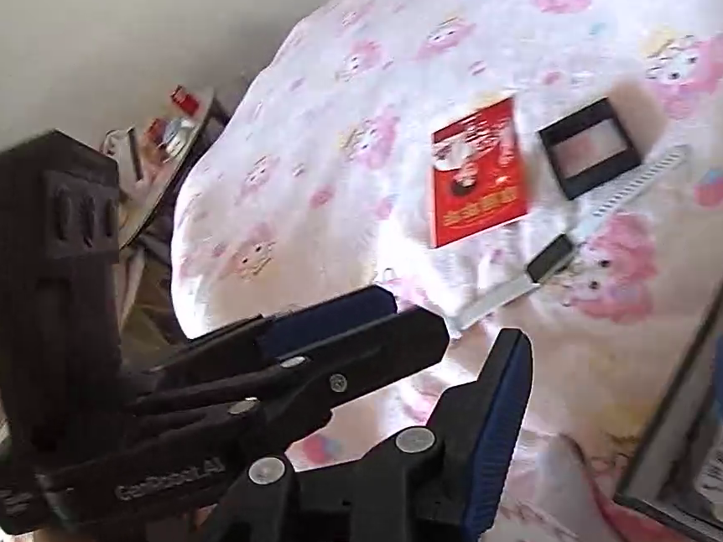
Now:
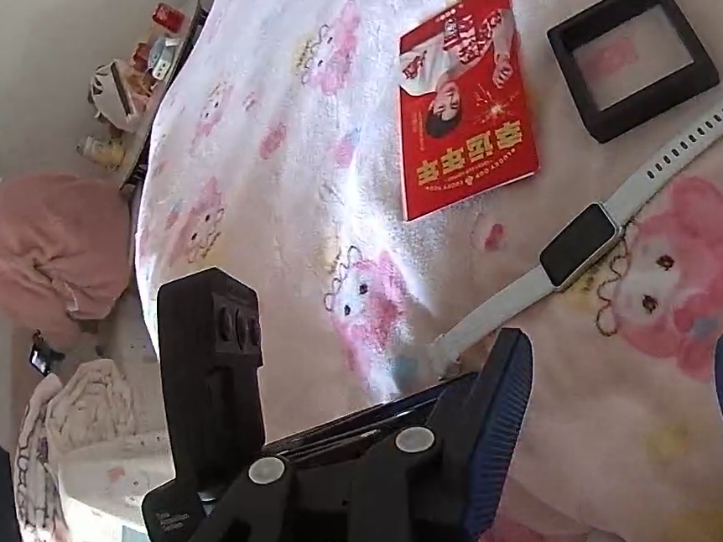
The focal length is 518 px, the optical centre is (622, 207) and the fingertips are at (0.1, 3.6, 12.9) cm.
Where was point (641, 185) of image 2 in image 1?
[592, 221]
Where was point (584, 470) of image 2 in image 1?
[546, 391]
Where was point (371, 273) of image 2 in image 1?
[402, 287]
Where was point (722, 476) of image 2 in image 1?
[637, 380]
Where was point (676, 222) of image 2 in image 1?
[612, 240]
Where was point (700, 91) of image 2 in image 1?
[630, 168]
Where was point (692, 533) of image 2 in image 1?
[618, 418]
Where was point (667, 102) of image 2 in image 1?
[610, 175]
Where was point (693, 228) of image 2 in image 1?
[622, 242]
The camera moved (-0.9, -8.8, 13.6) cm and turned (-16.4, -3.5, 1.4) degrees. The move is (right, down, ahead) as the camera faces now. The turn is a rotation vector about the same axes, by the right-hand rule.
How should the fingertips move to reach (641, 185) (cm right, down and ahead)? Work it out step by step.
Match in image 1: (592, 221)
Lens distortion: small
Corrected for the turn = (592, 221) rotated by (16.4, 3.5, -1.4) degrees = (622, 70)
Disparity in y = 70 − 185 = -115 px
Pixels from centre = 70 − 207 = -137 px
Depth = (focal length × move down − pixels from centre × move ahead) / disparity = (518 × (-8.8) − (-137) × 13.6) / (-115) = (-4558.4 − (-1863.2)) / (-115) = -2695.2 / (-115) = 23.4 cm
Right of the camera = (x − centre x) × depth / focal length = (641 − 622) × 23.4 / 518 = 0.9 cm
Down from the camera = (y − centre y) × depth / focal length = (185 − 207) × 23.4 / 518 = -1.0 cm
Offset = (right, down, depth) − fingertips = (0.9, -1.0, 23.4) − (0.1, 3.6, 12.9) = (0.8, -4.6, 10.5) cm
Between the fingers? no
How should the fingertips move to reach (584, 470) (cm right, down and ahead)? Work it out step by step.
Match in image 1: (546, 391)
Lens distortion: significant, but it mostly cancels in the depth
Corrected for the turn = (546, 391) rotated by (16.4, 3.5, -1.4) degrees = (584, 236)
Disparity in y = 236 − 470 = -234 px
Pixels from centre = 236 − 207 = 29 px
Depth = (focal length × move down − pixels from centre × move ahead) / disparity = (518 × (-8.8) − 29 × 13.6) / (-234) = (-4558.4 − 394.4) / (-234) = -4952.8 / (-234) = 21.2 cm
Right of the camera ≈ -1.7 cm
Down from the camera ≈ 11.9 cm
Offset = (right, down, depth) − fingertips = (-1.7, 11.9, 21.2) − (0.1, 3.6, 12.9) = (-1.8, 8.3, 8.3) cm
Between the fingers? no
